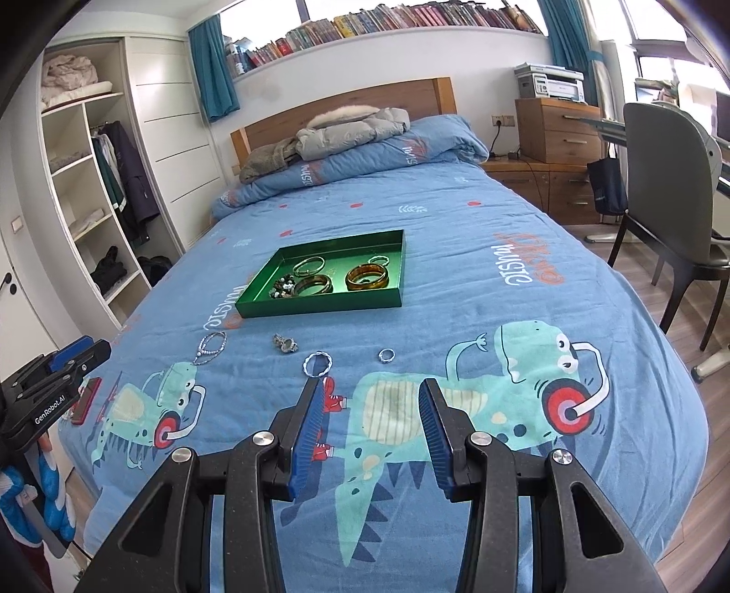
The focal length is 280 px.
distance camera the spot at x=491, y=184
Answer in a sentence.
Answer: I'd say 0.90 m.
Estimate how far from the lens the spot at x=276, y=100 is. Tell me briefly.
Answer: Roughly 1.48 m.
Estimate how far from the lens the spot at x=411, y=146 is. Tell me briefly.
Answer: Approximately 1.24 m.
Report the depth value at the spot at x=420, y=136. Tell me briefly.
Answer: Around 1.23 m.
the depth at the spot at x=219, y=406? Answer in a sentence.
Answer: That's 0.34 m.
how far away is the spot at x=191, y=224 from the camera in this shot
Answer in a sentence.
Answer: The spot at x=191, y=224 sits about 1.51 m away.
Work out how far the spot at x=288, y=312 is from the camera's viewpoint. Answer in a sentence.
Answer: I'd estimate 0.46 m.
